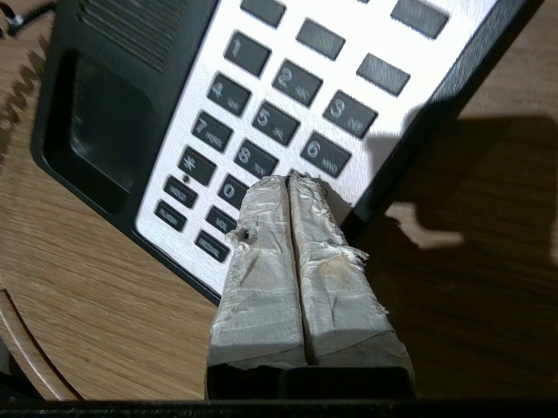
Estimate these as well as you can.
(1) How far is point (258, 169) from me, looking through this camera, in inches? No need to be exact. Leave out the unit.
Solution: 5
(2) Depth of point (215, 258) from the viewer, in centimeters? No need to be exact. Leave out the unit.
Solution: 14
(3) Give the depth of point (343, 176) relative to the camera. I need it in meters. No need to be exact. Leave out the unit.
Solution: 0.12
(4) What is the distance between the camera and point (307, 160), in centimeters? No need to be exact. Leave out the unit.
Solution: 12
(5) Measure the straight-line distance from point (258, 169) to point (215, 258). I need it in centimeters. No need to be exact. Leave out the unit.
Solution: 4
